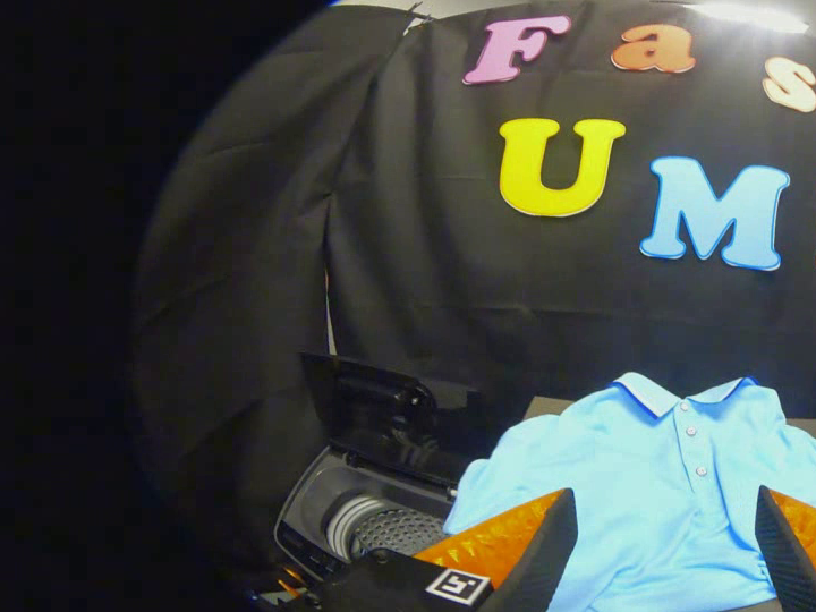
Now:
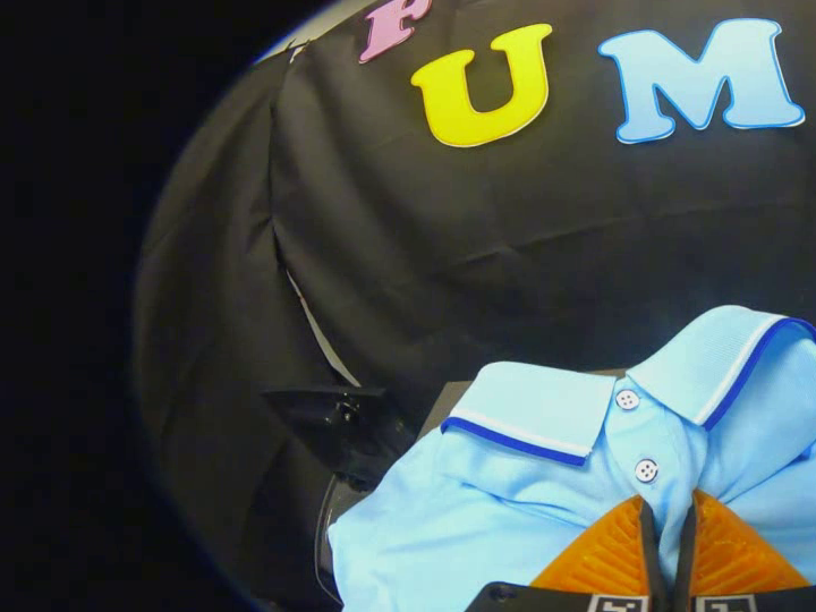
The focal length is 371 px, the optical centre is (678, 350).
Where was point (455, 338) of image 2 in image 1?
[454, 367]
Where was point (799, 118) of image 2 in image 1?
[775, 264]
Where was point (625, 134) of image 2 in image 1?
[646, 246]
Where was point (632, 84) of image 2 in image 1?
[665, 206]
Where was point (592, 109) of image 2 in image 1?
[630, 216]
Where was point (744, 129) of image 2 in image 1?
[733, 266]
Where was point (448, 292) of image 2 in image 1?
[462, 327]
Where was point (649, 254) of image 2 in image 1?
[634, 344]
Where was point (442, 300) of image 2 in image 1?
[454, 332]
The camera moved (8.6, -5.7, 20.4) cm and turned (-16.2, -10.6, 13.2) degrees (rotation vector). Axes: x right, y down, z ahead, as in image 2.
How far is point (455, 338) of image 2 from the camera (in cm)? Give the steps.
In image 1: (454, 367)
Lens distortion: too large to triangulate
Depth by eye ≈ 79.4 cm
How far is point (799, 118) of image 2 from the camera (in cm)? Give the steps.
In image 1: (775, 264)
Lens distortion: too large to triangulate
Depth by eye ≈ 55.1 cm
